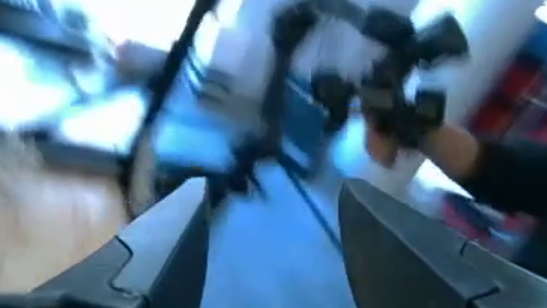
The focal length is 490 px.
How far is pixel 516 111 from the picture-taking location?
3470 mm

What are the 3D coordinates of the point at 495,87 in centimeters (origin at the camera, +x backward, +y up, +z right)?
(-338.8, 45.3, 148.8)

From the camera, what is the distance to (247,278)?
6.964 feet

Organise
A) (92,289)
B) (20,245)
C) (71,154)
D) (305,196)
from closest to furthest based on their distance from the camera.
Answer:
(92,289) < (20,245) < (71,154) < (305,196)

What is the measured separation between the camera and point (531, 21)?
317.9 centimetres

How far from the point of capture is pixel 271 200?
277.3 centimetres

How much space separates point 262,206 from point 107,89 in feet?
6.256

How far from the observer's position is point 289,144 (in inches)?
128.96

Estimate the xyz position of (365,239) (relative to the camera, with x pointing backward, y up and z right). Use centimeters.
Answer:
(-9.6, -1.6, 1.7)

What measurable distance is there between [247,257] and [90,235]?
61.29 inches

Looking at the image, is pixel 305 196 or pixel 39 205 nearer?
pixel 39 205

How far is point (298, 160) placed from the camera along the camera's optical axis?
10.816ft

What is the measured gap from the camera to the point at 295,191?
118.42 inches

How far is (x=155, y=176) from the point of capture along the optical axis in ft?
2.863

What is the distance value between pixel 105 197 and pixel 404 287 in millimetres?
798

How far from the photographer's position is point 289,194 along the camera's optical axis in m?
2.945

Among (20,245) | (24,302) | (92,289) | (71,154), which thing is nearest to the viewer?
(24,302)

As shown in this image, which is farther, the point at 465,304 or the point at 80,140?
the point at 80,140

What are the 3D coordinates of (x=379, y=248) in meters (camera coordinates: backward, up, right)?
(-0.090, -0.017, 0.019)

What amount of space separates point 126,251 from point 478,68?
3577 mm

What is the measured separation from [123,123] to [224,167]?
0.248 metres

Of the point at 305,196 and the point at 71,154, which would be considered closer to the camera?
the point at 71,154

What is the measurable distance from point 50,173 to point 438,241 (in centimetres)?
81.5
